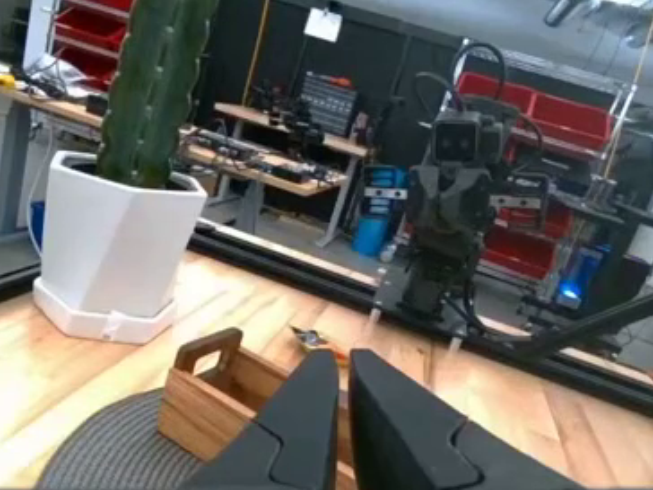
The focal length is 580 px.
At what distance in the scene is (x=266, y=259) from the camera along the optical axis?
828 millimetres

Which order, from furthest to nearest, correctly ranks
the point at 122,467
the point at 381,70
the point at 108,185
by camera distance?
1. the point at 381,70
2. the point at 108,185
3. the point at 122,467

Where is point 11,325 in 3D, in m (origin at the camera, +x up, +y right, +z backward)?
(-0.068, -0.265, -0.468)

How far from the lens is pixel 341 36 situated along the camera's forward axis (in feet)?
15.879

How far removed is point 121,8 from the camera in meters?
4.785

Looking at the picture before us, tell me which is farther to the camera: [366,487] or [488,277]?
[488,277]

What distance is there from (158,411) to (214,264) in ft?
1.302

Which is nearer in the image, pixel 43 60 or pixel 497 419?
pixel 497 419

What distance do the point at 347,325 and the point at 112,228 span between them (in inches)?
13.33

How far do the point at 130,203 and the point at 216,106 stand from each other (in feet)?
14.763

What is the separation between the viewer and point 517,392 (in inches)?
26.38

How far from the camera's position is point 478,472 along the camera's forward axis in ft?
0.204

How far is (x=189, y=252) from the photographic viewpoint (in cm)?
79.1

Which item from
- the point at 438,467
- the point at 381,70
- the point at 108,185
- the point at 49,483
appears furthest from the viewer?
the point at 381,70

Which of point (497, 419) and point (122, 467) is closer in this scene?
point (122, 467)

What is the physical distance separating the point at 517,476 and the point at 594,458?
58.5 centimetres

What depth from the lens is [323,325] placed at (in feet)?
2.248

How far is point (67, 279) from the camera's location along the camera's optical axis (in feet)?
1.567

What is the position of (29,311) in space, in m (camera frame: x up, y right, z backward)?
(-0.059, -0.265, -0.499)

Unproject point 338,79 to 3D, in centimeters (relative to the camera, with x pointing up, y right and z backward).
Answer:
(133.3, 8.5, -481.2)

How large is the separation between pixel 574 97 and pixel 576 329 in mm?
4351

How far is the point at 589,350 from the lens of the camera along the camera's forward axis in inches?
32.61

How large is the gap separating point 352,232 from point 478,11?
1.977 m
